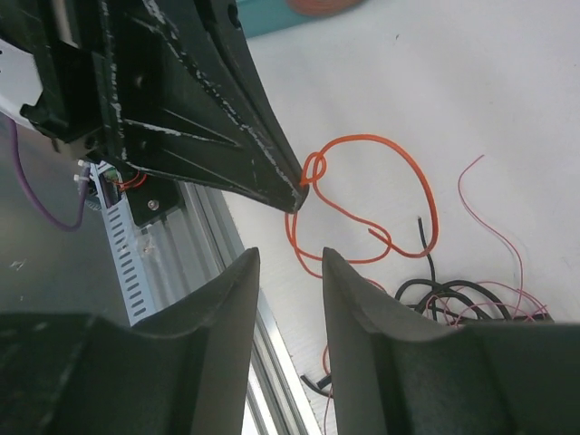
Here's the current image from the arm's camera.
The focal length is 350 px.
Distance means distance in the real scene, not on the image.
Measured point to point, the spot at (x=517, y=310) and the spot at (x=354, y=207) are 175 millimeters apart.
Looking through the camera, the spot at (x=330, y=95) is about 421 millimeters away.
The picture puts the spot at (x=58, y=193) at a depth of 507 millimeters.
